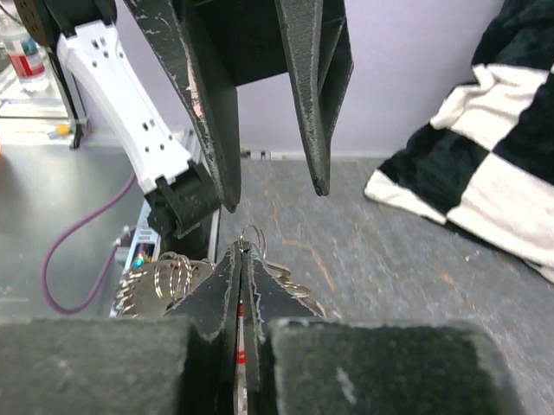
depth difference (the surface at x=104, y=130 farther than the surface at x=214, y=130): 579 mm.
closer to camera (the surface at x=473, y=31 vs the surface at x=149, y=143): The surface at x=149, y=143.
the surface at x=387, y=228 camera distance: 613 mm.
